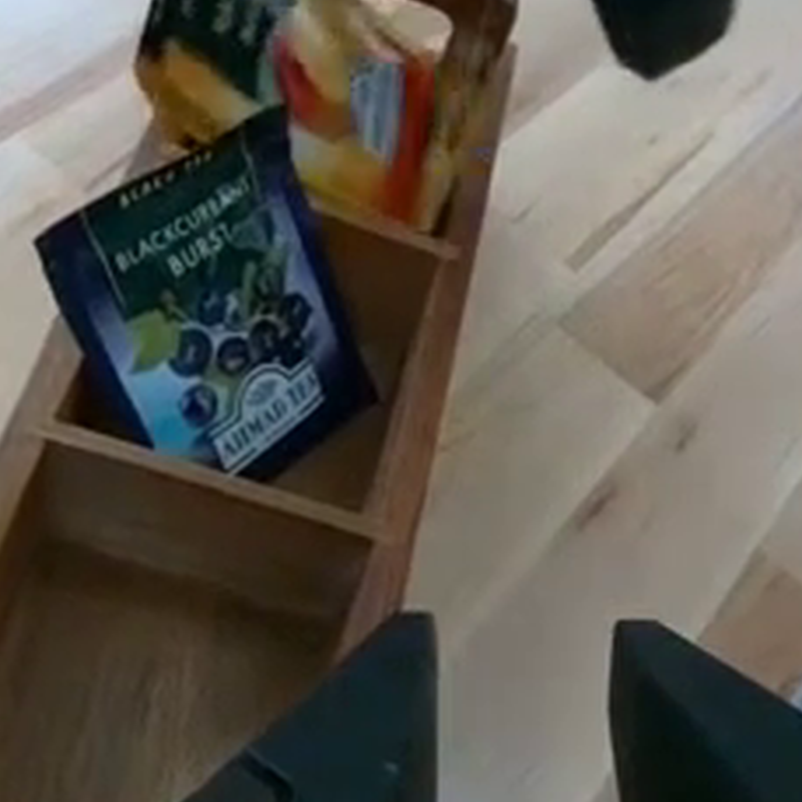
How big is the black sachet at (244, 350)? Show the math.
Physical span ≈ 6.7 cm
Endpoints: (152, 174), (297, 450)
Span in the image = √((297 - 152)² + (450 - 174)²) = 312 px
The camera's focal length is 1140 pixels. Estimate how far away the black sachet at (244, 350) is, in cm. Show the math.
Depth = focal length × physical span / span in the image = 1140 × 6.7 / 312 = 24.5 cm
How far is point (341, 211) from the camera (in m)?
0.258
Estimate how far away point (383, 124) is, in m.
0.271
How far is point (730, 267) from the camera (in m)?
0.362
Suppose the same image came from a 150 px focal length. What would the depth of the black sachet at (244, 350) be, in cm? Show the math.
Depth = focal length × physical span / span in the image = 150 × 6.7 / 312 = 3.2 cm
